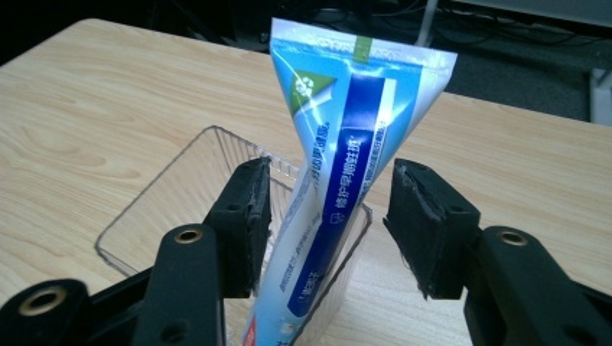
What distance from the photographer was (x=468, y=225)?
0.073m

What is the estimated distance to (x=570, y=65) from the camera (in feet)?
4.641

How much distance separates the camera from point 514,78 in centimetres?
137.5

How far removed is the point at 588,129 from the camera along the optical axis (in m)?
0.322

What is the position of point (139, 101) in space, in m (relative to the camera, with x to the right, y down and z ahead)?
(-0.207, -0.091, 0.390)

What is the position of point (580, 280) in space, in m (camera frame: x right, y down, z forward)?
(0.205, 0.079, 0.231)

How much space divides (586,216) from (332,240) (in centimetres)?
27.2

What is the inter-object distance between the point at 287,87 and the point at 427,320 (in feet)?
0.671

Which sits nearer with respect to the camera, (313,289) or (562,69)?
(313,289)

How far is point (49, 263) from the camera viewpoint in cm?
26.3

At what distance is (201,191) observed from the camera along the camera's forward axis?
19.9 centimetres

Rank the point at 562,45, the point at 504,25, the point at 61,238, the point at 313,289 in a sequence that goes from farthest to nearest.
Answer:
the point at 504,25
the point at 562,45
the point at 61,238
the point at 313,289

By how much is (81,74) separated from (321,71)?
1.559 ft

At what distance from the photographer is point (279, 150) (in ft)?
1.085

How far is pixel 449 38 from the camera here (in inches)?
62.66

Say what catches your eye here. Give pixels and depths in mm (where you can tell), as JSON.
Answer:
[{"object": "toothpaste tube", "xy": [339, 188], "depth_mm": 103}, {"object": "clear plastic box", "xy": [155, 216]}]

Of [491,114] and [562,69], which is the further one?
[562,69]

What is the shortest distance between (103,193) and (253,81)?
0.705ft
